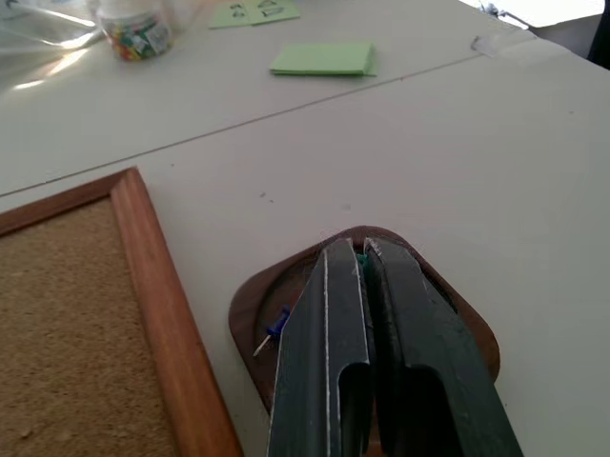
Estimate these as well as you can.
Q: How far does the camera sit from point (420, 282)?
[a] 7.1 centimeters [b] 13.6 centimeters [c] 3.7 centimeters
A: [a]
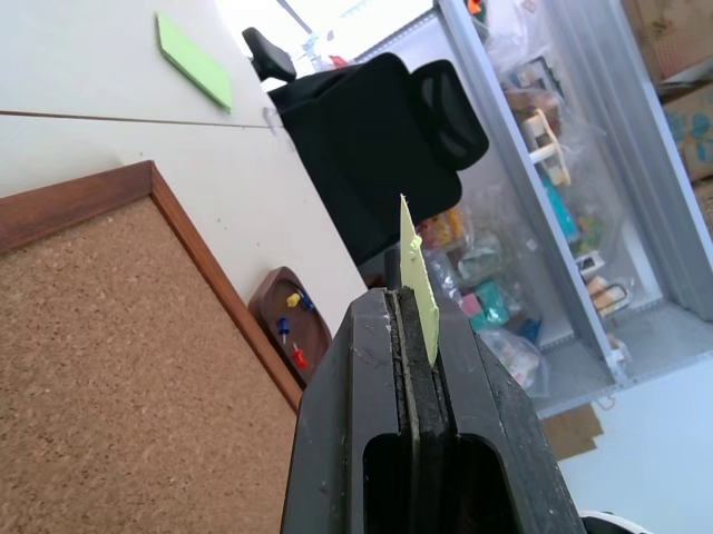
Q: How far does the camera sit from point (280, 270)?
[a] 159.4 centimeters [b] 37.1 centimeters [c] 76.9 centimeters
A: [b]
